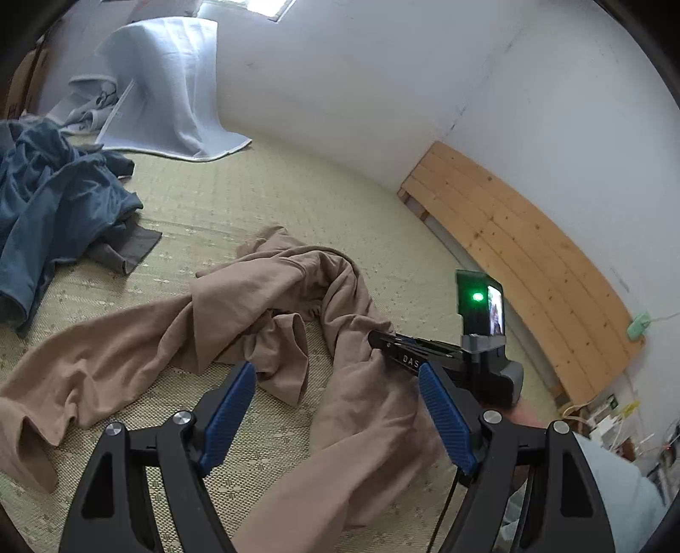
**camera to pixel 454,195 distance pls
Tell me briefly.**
I'd estimate 118.4 cm.

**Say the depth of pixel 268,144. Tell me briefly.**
Looks like 93.0 cm.

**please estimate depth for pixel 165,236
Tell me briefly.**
Approximately 31.0 cm.

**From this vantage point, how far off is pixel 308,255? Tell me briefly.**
Roughly 33.3 cm.

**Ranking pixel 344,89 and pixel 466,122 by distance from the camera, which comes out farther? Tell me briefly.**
That would be pixel 466,122.

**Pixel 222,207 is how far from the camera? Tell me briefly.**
It's 43.6 cm away.

